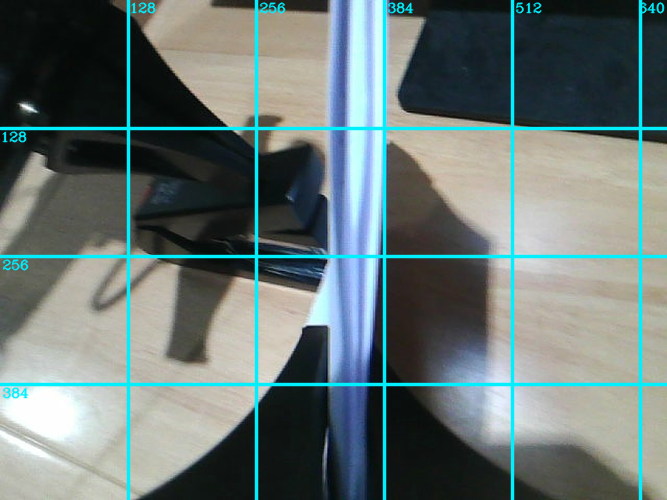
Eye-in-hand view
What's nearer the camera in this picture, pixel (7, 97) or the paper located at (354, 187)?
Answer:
The paper located at (354, 187)
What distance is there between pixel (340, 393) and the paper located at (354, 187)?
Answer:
About 42 millimetres
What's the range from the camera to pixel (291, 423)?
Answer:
About 76 millimetres
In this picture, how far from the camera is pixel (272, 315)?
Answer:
About 294 millimetres
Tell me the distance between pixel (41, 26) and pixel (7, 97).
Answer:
About 25 millimetres
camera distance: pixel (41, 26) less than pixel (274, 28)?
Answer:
Yes
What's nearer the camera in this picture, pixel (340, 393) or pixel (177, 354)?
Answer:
Pixel (340, 393)
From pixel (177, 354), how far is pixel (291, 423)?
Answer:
About 239 millimetres
